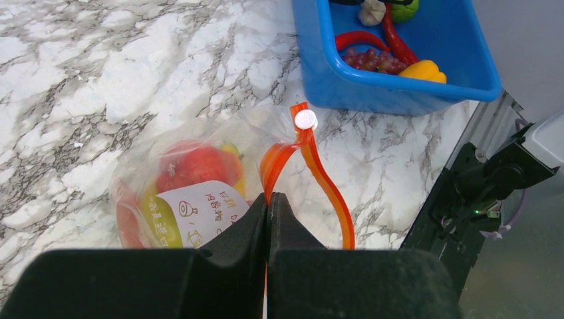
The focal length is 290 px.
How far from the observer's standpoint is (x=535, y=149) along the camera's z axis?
37.6 cm

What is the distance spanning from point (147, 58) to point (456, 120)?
0.56m

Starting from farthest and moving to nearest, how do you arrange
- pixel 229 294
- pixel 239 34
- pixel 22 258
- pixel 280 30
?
pixel 280 30 > pixel 239 34 > pixel 22 258 > pixel 229 294

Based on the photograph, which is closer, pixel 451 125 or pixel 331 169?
pixel 331 169

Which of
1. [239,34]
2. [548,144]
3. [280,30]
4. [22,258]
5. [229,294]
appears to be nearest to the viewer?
[229,294]

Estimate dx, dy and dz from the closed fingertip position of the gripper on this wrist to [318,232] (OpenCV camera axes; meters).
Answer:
(0.053, 0.077, 0.244)

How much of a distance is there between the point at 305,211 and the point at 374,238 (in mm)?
114

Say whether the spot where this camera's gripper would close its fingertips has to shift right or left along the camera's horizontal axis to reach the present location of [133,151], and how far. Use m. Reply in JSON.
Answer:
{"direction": "left", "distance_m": 0.170}

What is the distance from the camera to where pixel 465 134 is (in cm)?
57.0

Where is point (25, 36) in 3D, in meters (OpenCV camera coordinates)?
(-0.305, -0.150, 0.337)

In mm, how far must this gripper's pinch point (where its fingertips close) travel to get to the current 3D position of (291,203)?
247

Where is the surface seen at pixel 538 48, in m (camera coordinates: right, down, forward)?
(0.500, -0.225, 0.562)

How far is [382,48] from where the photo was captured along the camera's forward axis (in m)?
0.54

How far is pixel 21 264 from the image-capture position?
0.897 ft

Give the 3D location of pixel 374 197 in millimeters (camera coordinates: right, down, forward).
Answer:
(138, 52, 444)

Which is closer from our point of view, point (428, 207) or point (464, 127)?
point (428, 207)

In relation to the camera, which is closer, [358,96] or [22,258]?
[22,258]

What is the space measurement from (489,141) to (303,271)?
0.70 m

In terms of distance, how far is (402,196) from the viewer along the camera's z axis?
46.5 cm

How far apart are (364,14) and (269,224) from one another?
540 millimetres

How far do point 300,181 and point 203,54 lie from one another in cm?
23.0

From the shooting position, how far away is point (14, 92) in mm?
315

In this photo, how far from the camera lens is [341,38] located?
484 millimetres

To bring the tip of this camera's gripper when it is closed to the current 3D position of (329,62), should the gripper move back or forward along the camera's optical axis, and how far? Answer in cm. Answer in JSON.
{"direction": "forward", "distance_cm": 18.4}

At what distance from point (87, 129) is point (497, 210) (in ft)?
2.08

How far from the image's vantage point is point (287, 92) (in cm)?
44.7

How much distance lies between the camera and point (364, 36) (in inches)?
20.21
